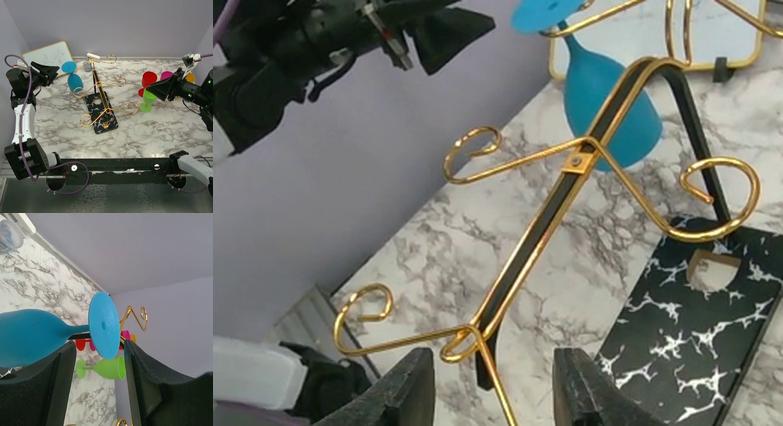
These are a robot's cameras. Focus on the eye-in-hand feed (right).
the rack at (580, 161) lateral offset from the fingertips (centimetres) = 5 to the right
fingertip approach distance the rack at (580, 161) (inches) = 9
